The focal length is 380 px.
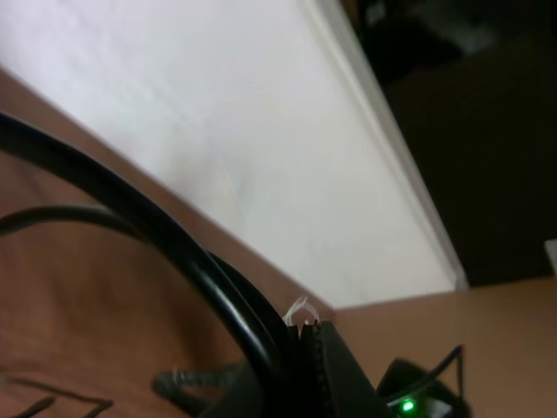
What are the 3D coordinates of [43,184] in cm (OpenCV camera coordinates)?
(-28.8, -3.1, 47.6)

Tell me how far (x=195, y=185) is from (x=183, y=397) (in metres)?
0.410

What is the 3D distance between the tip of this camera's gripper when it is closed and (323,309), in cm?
102.1

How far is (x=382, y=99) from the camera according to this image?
1.742 feet

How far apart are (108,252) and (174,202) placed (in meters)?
0.160

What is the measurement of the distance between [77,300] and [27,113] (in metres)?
0.239

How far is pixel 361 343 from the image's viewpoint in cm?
104.6

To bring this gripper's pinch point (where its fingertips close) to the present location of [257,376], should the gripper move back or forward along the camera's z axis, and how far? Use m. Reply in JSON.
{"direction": "back", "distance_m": 0.027}

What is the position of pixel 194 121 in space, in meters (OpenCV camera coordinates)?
(-0.115, -0.120, 0.524)

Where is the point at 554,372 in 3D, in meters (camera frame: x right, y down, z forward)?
(0.600, 0.356, 0.781)

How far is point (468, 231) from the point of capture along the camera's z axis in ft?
3.181

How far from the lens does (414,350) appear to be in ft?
3.145

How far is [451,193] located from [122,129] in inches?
31.22

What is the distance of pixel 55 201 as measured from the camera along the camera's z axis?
48.4 cm

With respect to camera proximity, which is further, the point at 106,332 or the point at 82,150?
the point at 82,150

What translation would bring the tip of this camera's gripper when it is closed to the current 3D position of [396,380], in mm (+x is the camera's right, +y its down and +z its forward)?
(84, 94, 181)

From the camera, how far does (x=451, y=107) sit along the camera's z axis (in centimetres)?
88.7

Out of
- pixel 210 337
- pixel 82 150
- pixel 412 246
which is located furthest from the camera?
pixel 412 246

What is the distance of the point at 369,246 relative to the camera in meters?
0.803

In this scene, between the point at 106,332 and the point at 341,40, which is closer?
the point at 341,40

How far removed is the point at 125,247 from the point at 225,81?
27.9 centimetres

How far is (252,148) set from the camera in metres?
0.563

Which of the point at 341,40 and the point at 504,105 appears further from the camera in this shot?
the point at 504,105

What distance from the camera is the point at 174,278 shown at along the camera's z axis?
62.2 cm

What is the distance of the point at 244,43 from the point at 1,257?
0.350 metres

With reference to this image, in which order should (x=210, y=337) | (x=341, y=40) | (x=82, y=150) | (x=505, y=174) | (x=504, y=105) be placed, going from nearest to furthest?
(x=341, y=40) → (x=82, y=150) → (x=210, y=337) → (x=504, y=105) → (x=505, y=174)

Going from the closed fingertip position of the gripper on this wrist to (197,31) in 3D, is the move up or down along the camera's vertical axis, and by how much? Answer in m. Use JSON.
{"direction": "up", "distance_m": 0.226}
